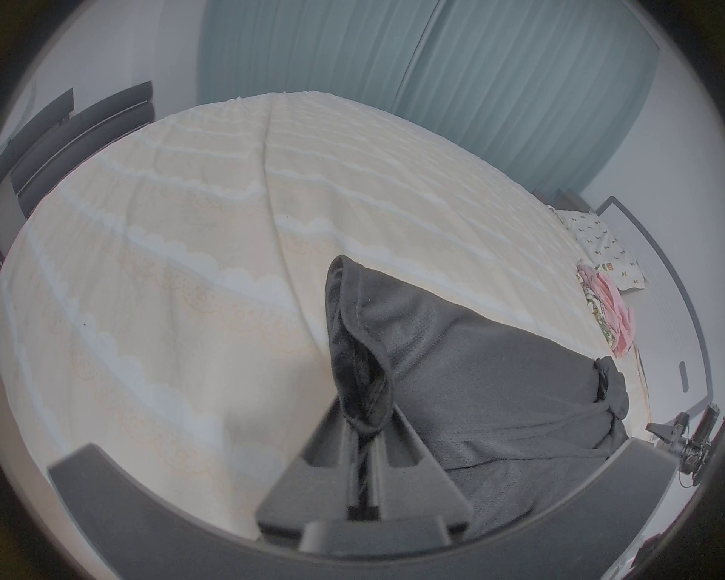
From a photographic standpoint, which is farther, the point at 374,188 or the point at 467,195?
the point at 467,195

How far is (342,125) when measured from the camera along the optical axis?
0.366 meters

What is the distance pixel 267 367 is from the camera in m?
0.088

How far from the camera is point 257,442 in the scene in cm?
6.6

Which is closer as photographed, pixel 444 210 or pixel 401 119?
pixel 444 210

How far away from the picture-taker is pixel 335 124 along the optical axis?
36.3 centimetres

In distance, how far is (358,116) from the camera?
0.491 m

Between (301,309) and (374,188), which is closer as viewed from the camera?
(301,309)

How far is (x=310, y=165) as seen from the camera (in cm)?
20.9

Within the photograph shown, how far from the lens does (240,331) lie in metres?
0.093

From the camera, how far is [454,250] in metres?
0.196

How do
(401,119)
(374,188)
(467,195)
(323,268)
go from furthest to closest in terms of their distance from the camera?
(401,119)
(467,195)
(374,188)
(323,268)

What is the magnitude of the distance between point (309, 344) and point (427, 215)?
7.84 inches

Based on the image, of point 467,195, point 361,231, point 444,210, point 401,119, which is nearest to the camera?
point 361,231

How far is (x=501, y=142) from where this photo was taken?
0.965 m

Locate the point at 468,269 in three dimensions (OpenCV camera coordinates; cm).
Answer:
(11.1, -2.1, 18.6)

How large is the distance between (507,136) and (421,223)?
1530 mm

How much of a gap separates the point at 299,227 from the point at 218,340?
0.100 metres

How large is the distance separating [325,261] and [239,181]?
129 mm

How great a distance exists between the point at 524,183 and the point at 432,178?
1.569m

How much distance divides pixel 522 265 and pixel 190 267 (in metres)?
0.385

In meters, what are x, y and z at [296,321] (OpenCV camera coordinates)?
(-0.036, 0.018, 0.106)

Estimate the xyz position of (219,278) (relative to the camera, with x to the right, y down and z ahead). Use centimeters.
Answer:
(-8.6, -0.7, 10.4)
